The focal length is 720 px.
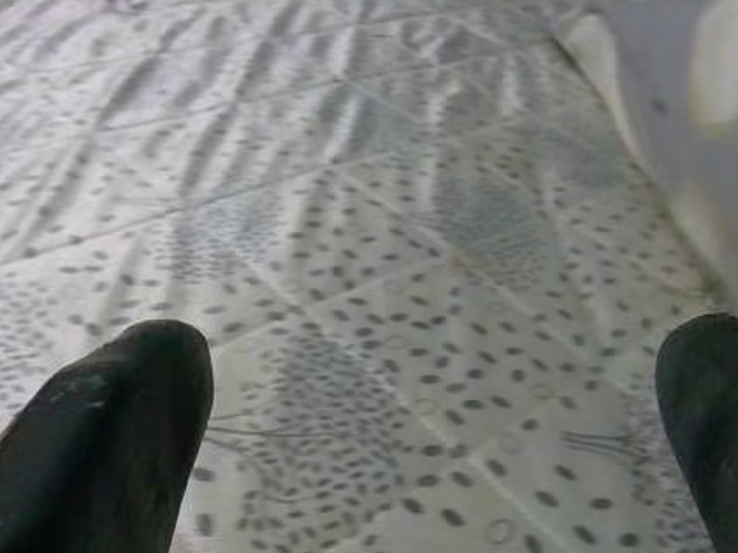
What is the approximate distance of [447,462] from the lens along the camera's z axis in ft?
0.857

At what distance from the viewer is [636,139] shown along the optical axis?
485 millimetres

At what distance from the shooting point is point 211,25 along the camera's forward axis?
1.933ft

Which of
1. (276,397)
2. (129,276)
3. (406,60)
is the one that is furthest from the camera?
(406,60)

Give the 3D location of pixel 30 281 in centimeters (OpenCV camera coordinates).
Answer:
(-14.9, 0.3, 32.0)

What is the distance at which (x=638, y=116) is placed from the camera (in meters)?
0.483

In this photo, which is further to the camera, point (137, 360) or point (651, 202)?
point (651, 202)

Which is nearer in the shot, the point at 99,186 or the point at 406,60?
the point at 99,186

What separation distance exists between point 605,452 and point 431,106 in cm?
31.0

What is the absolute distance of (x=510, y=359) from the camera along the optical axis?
311 mm

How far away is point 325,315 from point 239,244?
66 mm

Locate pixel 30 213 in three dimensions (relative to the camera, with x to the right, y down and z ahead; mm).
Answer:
(-167, -31, 360)

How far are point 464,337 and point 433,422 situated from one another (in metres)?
0.055

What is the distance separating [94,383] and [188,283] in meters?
0.259

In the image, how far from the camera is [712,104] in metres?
0.379

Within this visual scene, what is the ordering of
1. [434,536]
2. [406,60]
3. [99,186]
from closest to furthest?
[434,536] → [99,186] → [406,60]

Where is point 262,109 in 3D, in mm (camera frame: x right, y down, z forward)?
(-70, -109, 478)

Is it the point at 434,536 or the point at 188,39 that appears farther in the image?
the point at 188,39

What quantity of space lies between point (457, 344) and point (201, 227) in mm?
145

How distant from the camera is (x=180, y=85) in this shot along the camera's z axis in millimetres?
497

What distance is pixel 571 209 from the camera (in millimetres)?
421

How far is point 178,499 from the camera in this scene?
0.311ft
